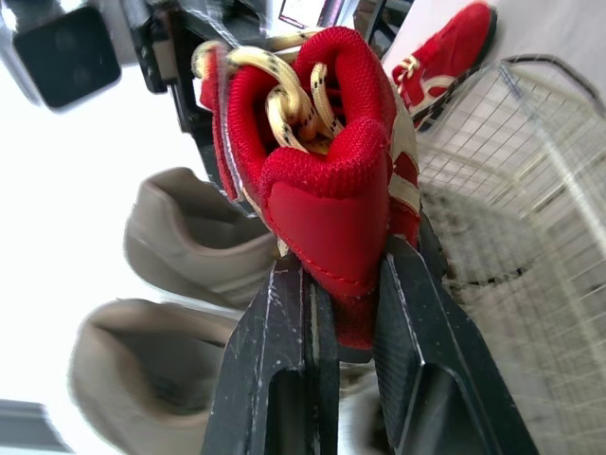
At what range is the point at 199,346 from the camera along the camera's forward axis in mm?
202

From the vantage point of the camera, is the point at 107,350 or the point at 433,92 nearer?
the point at 107,350

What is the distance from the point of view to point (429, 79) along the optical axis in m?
0.43

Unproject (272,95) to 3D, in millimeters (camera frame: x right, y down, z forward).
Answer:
(-7, -27, 77)

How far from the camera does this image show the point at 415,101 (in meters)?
0.44

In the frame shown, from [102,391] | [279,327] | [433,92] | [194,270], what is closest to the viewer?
[279,327]

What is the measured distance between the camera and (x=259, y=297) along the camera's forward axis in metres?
0.07

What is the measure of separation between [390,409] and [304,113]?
0.198 feet

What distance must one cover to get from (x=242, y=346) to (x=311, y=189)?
0.03 meters

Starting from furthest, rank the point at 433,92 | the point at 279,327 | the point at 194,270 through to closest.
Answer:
1. the point at 433,92
2. the point at 194,270
3. the point at 279,327

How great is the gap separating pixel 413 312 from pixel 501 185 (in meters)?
0.29

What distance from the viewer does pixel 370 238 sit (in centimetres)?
6.7

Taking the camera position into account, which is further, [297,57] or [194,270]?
[194,270]

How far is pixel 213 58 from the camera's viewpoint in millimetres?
82

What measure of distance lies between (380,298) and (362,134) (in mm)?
31

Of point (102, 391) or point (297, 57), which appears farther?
point (102, 391)

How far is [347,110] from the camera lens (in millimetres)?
77

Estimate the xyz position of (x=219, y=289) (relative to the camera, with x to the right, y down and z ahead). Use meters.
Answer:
(-0.053, 0.038, 0.228)

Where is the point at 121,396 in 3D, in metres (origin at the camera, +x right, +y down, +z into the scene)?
(-0.082, 0.076, 0.166)

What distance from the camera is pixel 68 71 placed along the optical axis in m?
0.17

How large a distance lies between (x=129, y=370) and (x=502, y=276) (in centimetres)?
25.9

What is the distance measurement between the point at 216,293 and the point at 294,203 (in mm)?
180

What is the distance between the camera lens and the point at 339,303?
74 millimetres
